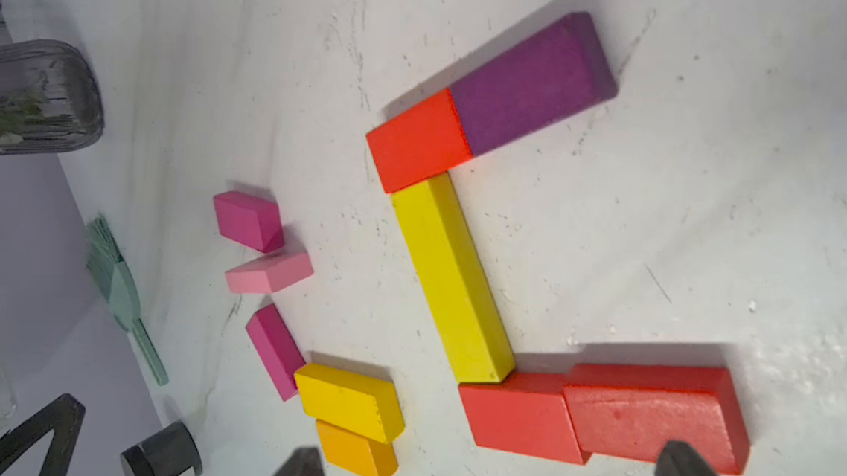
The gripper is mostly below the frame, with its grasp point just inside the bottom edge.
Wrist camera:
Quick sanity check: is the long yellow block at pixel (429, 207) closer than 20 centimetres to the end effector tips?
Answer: yes
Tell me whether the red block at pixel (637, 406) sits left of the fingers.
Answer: no
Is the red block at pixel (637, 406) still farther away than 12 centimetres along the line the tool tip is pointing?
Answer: no
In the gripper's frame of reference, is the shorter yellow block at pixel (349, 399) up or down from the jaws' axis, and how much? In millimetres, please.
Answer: For the arm to point straight at the shorter yellow block at pixel (349, 399), its up/down shift in the gripper's frame is 157 millimetres down.
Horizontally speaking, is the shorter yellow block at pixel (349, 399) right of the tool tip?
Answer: no
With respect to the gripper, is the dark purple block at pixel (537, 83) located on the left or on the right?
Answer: It's right for the dark purple block at pixel (537, 83).
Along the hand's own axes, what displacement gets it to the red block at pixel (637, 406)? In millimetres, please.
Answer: Measured from the fingertips in the end effector's frame, the red block at pixel (637, 406) lies 53 millimetres right, 57 millimetres down and 66 millimetres forward.
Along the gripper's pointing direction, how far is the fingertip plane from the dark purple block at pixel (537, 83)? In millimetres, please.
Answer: Looks like 107 millimetres.
